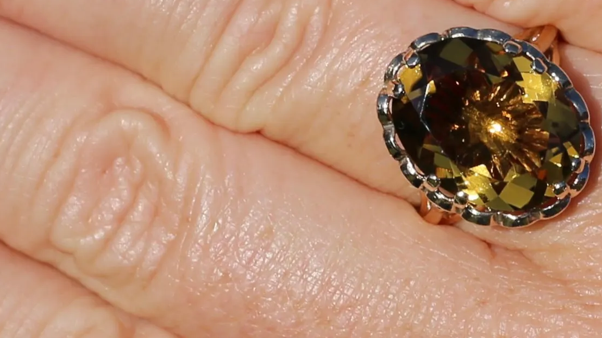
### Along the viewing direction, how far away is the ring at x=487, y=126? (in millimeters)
That's 165 mm.

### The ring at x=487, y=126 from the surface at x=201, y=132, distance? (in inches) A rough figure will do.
It comes to 1 in.

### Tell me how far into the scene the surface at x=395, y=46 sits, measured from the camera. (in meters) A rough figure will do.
The surface at x=395, y=46 sits about 0.17 m away.

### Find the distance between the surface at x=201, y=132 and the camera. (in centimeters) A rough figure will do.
Close to 18 cm.

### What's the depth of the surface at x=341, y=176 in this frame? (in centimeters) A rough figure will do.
The surface at x=341, y=176 sits about 18 cm away.

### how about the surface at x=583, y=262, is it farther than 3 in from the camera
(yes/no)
Yes.

